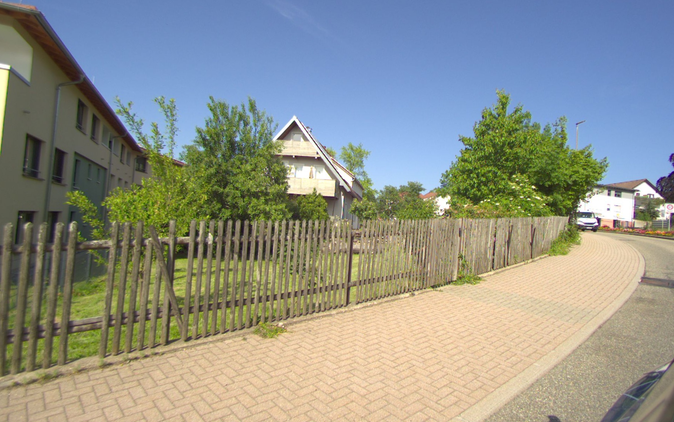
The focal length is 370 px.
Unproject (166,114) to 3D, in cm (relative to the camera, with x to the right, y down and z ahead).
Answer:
(-277, -151, 601)

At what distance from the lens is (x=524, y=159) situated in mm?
15783

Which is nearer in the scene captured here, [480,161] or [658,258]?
[658,258]

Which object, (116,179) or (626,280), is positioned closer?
(626,280)

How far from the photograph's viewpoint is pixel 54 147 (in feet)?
55.5

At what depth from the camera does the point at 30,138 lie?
15.1m

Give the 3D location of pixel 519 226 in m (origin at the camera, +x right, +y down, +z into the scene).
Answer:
(4.90, 0.40, 9.87)

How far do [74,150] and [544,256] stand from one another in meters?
22.8

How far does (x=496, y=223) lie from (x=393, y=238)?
3.92 metres

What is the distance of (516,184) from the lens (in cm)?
1457

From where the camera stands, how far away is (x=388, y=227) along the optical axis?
5.75 metres

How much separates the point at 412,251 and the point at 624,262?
8.63 meters

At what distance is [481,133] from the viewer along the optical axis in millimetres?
16482

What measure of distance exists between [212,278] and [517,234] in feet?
27.2

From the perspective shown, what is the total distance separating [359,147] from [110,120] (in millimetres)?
49612

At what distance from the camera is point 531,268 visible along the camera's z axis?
9.33 meters

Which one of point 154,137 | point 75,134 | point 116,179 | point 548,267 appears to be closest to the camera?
point 154,137

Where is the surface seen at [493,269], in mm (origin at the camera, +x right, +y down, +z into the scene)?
(3630, 1300, 8545)

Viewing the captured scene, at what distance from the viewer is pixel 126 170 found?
36742 millimetres

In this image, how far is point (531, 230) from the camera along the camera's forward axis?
10619 millimetres

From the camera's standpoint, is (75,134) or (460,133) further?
(75,134)

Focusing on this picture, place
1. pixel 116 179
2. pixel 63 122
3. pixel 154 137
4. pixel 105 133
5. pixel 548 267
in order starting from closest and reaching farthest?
pixel 154 137, pixel 548 267, pixel 63 122, pixel 105 133, pixel 116 179

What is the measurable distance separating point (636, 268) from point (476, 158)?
23.3 ft
